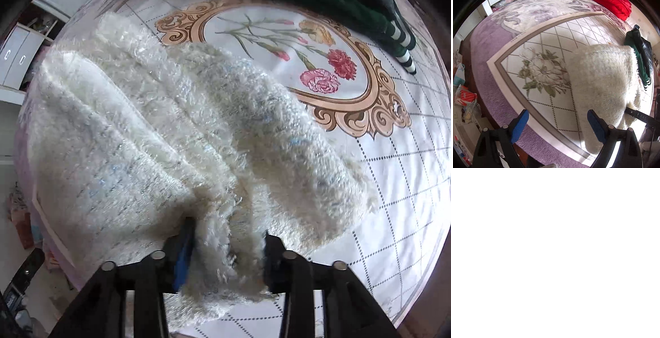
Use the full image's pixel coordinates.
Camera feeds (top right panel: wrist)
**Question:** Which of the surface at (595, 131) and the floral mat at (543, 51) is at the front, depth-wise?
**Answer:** The surface at (595, 131)

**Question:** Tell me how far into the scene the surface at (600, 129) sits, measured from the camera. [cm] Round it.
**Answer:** Around 7 cm

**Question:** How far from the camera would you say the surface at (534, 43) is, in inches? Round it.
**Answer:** Around 8 in

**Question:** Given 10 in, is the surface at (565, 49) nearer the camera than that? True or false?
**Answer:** True

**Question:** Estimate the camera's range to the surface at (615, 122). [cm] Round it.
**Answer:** Around 14 cm

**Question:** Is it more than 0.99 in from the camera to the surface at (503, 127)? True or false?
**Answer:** True

